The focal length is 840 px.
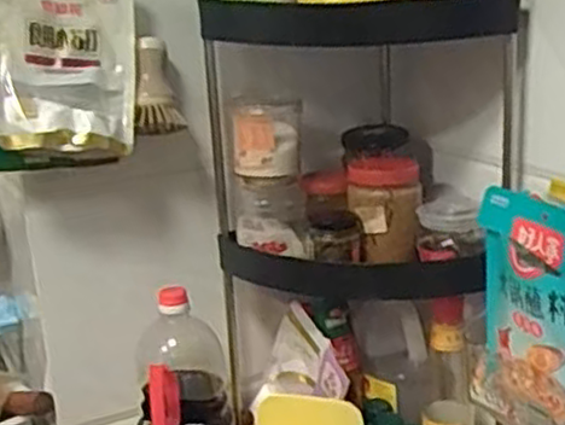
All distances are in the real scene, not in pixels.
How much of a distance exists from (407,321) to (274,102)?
0.328 meters

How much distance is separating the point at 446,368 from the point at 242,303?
0.911ft

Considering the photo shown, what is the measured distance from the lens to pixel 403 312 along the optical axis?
3.512 ft

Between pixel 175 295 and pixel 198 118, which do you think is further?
pixel 198 118

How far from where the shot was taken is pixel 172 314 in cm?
98.6

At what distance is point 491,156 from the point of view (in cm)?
102.2

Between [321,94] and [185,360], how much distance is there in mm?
358

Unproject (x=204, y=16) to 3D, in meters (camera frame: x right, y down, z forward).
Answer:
(-0.092, -0.232, 1.011)

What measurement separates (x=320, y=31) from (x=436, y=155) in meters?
0.273

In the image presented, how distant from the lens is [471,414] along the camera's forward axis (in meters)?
1.030

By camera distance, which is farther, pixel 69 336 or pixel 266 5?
pixel 69 336

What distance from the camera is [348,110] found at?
103.3cm

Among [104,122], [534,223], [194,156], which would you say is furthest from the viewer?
[194,156]

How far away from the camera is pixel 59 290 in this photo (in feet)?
3.497

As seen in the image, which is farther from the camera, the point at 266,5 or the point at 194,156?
the point at 194,156

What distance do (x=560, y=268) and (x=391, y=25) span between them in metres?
0.321

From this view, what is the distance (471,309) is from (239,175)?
32.4 centimetres

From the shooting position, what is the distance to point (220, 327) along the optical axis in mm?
1164

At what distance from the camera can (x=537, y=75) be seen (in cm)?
90.2

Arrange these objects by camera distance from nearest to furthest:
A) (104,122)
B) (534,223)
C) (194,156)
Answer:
(534,223) → (104,122) → (194,156)

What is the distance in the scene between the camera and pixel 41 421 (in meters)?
1.078

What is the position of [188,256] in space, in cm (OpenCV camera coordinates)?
(-12.2, 5.8, 110.5)

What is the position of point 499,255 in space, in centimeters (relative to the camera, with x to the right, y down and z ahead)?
(20.5, 4.0, 78.7)
